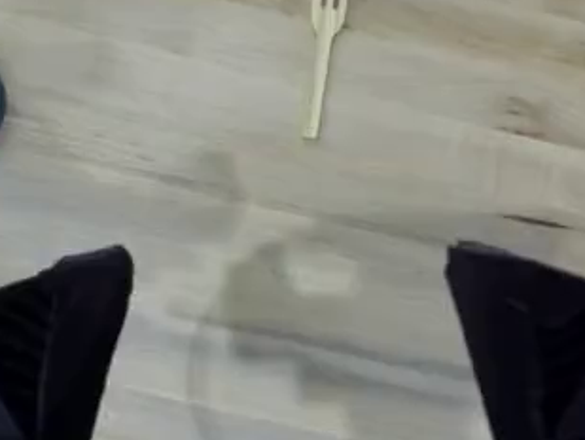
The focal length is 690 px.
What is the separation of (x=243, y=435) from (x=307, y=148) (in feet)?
0.676

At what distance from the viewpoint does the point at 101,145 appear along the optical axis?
1.588ft

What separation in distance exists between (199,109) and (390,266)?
0.574ft

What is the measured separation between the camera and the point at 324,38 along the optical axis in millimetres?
487

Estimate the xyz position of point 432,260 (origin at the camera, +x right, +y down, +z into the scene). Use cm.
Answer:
(9.9, 2.9, 49.3)

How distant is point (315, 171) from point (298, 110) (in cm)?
4.5

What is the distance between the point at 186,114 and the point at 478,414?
296 millimetres

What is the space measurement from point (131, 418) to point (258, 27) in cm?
28.9

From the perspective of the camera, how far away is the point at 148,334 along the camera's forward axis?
484 millimetres

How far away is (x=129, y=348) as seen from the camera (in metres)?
0.482

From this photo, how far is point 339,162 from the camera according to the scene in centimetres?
49.1

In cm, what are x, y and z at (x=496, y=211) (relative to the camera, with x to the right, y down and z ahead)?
(14.5, -0.6, 49.6)

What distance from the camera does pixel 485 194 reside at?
49.6 centimetres

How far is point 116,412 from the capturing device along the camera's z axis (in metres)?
0.482

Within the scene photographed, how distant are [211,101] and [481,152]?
196mm

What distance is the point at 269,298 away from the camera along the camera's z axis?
0.488 metres

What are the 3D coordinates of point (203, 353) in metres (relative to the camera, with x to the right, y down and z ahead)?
(-0.063, 0.094, 0.485)

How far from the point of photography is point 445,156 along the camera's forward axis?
495 mm
